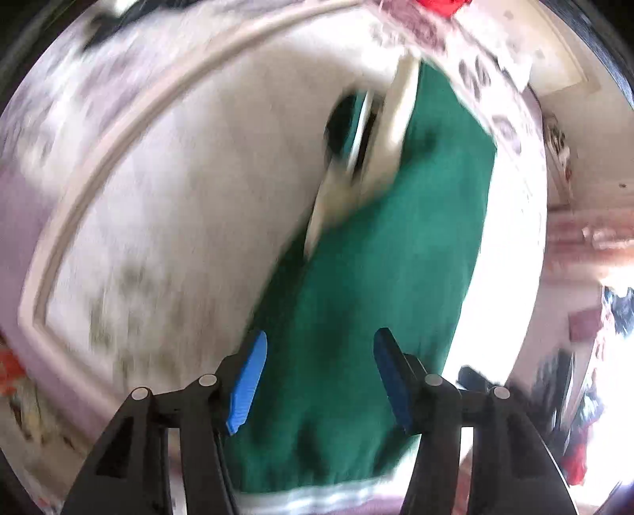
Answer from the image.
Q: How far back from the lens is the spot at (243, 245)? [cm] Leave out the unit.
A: 24.9
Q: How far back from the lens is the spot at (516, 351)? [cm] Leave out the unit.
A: 45.5
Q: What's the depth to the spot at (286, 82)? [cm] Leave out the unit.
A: 25.8
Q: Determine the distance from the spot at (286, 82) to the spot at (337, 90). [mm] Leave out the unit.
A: 74
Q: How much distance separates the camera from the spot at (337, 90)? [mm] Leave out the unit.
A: 283
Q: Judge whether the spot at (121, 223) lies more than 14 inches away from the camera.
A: no
